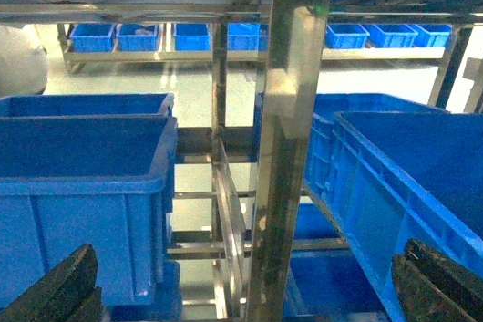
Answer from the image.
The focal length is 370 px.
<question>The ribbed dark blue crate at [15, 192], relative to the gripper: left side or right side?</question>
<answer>left</answer>
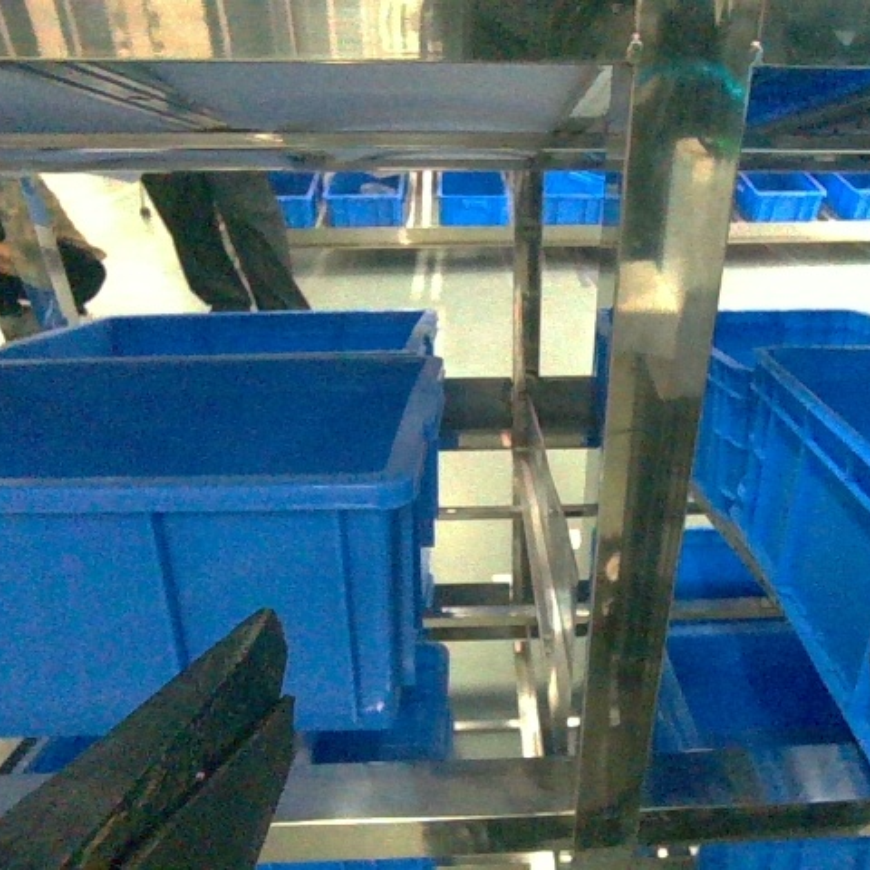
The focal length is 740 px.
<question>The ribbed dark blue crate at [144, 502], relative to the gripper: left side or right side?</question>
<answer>left</answer>
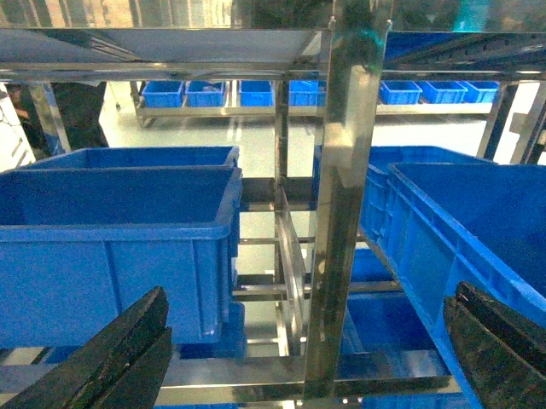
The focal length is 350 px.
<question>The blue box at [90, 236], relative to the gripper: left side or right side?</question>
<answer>left</answer>
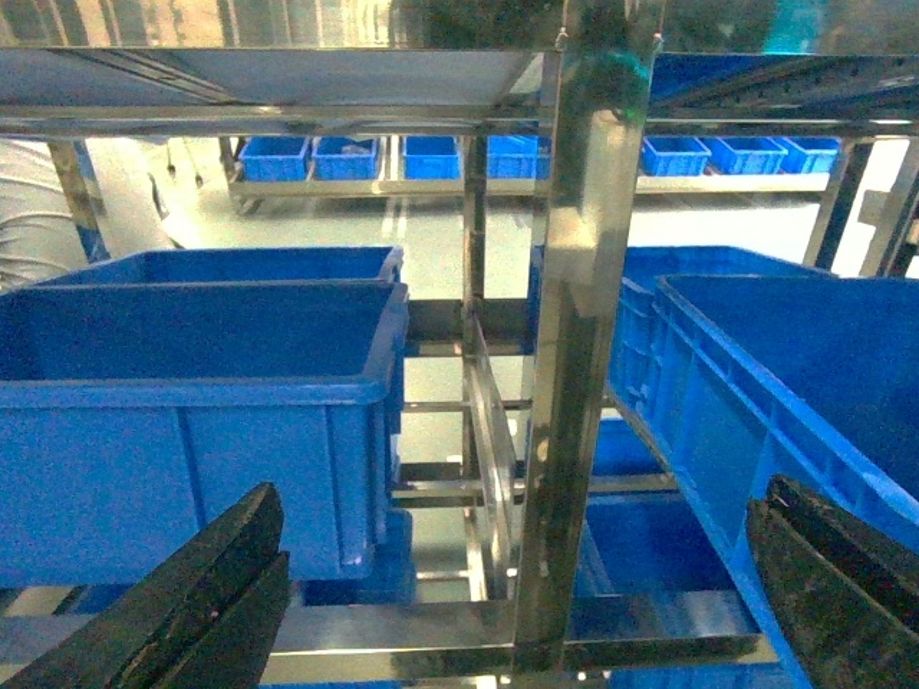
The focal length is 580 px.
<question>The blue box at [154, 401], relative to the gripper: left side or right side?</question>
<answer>left</answer>
